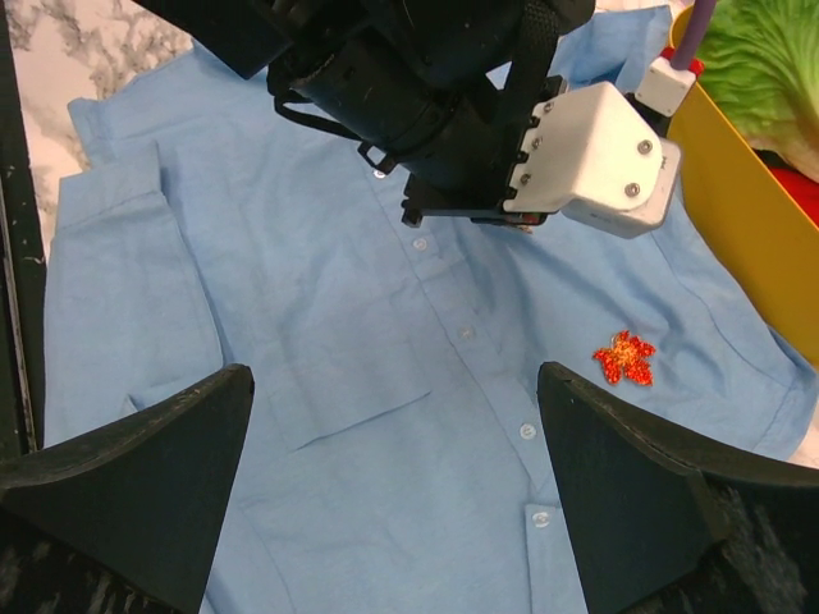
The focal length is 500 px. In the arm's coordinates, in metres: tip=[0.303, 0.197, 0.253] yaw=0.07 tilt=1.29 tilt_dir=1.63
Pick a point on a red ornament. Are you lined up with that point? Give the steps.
Red ornament: at (627, 354)
Going straight down, the gripper lands at: (396, 468)
Error right in the image: about 0.180 m
Error up in the image: about 0.083 m
Image right, in the arm's axes = (cos(yaw), sin(yaw)) = (cos(0.07), sin(0.07)) = (0.998, 0.070)
Image up, in the arm's axes = (-sin(yaw), cos(yaw)) = (-0.070, 0.998)
Move = error right * image right + error up * image up = 0.180 * (0.998, 0.070) + 0.083 * (-0.070, 0.998) = (0.174, 0.095) m
Target = tip + move = (0.303, 0.197) + (0.174, 0.095) = (0.477, 0.292) m
Length of the move = sqrt(0.174^2 + 0.095^2) = 0.198 m
Lined up (within 0.02 m)? 0.198 >= 0.02, so no
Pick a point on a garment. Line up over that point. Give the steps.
Garment: at (228, 233)
Going straight down, the gripper lands at: (396, 468)
Error right in the image: about -0.146 m
Error up in the image: about 0.194 m
Image right, in the arm's axes = (cos(yaw), sin(yaw)) = (cos(0.07), sin(0.07)) = (0.998, 0.070)
Image up, in the arm's axes = (-sin(yaw), cos(yaw)) = (-0.070, 0.998)
Move = error right * image right + error up * image up = -0.146 * (0.998, 0.070) + 0.194 * (-0.070, 0.998) = (-0.159, 0.183) m
Target = tip + move = (0.303, 0.197) + (-0.159, 0.183) = (0.144, 0.380) m
Length of the move = sqrt((-0.159)^2 + 0.183^2) = 0.242 m
Lined up before the move (within 0.02 m)? 0.242 >= 0.02, so no
